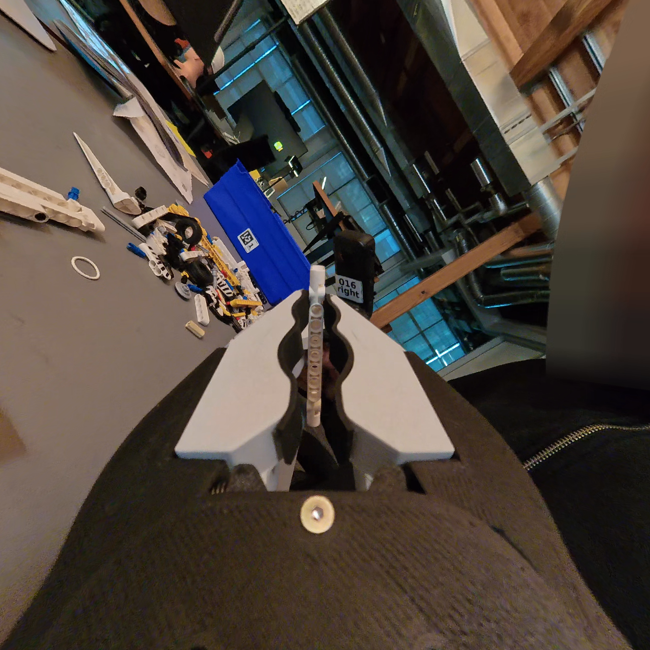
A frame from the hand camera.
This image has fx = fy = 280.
The blue bin at pixel [255, 233] and point [211, 333]: distance?
Options: 121.7 centimeters | 79.1 centimeters | 33.4 centimeters | 51.4 centimeters

33.4 centimeters

Guess how far the long white assembly at pixel [39, 203] is from the lens.
Options: 25.2 centimeters | 16.0 centimeters | 10.2 centimeters

16.0 centimeters

Is point [497, 86] more remote from the camera than the long white holed beam at pixel [315, 335]?
Options: No | Yes

Yes

is point [178, 162] behind the grey table at pixel [58, 368] depth-wise
Options: No | Yes

Yes

Who is nearer to the camera, point [571, 515] or the pointed white panel at pixel [101, 174]?
Options: point [571, 515] | the pointed white panel at pixel [101, 174]

point [571, 515]

Check which of the blue bin at pixel [255, 233] and point [226, 624] is farther from the camera.
Options: point [226, 624] | the blue bin at pixel [255, 233]

the blue bin at pixel [255, 233]

Which of point [328, 411] and point [456, 289] is at the front, depth-wise?
Options: point [456, 289] | point [328, 411]

point [328, 411]

